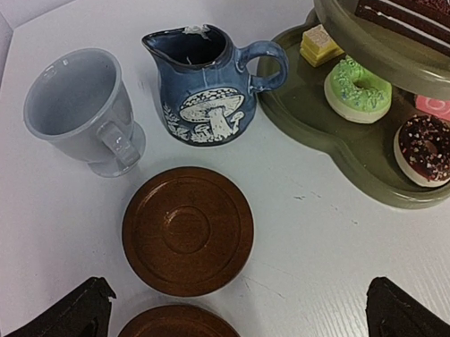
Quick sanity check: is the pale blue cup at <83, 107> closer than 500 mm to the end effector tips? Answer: Yes
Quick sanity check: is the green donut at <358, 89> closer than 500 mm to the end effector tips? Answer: Yes
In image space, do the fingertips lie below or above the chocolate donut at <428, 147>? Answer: Below
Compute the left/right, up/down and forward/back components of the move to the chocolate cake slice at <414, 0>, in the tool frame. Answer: Right 99 mm, then up 101 mm, then forward 101 mm
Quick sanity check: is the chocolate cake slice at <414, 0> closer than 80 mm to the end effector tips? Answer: No
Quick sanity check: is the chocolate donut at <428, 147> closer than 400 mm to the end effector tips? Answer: Yes
